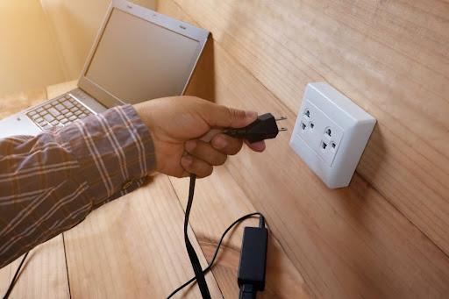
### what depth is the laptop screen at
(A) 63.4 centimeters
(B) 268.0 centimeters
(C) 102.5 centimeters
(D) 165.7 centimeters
(C)

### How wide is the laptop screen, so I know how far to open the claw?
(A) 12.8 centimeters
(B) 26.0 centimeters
(B)

